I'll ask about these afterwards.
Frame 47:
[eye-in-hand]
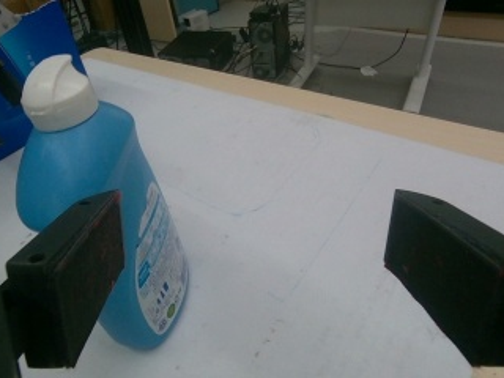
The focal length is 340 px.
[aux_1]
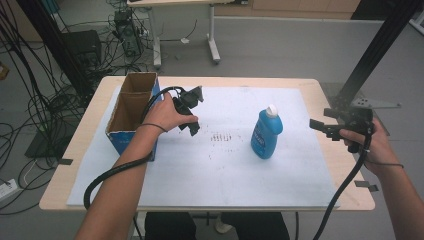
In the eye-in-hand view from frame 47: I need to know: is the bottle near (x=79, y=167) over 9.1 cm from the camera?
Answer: Yes
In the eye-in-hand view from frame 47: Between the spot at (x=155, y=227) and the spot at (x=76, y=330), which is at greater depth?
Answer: The spot at (x=155, y=227)
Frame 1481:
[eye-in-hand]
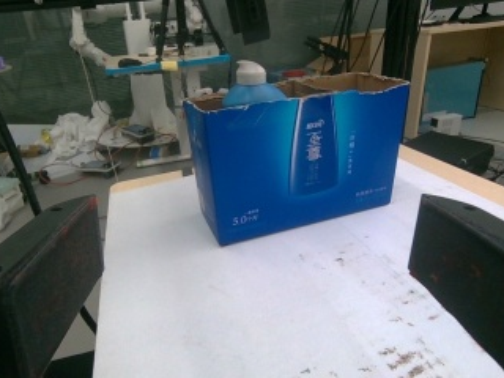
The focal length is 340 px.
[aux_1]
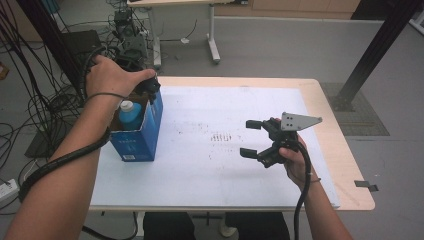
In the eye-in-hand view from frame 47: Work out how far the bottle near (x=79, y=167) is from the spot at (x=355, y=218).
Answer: 28.8 cm
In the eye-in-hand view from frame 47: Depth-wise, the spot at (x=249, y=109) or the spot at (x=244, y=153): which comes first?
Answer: The spot at (x=244, y=153)
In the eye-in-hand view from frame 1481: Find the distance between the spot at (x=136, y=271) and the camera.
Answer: 44.5 cm
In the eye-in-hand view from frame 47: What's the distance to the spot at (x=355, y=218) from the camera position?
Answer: 37.2 cm
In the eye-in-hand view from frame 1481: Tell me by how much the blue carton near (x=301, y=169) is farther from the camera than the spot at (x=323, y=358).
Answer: 14.9 cm
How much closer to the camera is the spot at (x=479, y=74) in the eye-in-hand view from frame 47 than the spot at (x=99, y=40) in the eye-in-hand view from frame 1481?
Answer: 92.5 cm
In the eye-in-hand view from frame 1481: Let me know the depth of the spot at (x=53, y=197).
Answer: 250.1 cm
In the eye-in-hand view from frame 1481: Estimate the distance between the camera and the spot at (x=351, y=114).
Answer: 45.3 cm
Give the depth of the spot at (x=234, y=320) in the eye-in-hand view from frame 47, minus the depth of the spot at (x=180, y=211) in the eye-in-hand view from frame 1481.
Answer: -27.4 cm
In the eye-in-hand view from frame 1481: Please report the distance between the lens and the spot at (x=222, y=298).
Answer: 38.9 cm
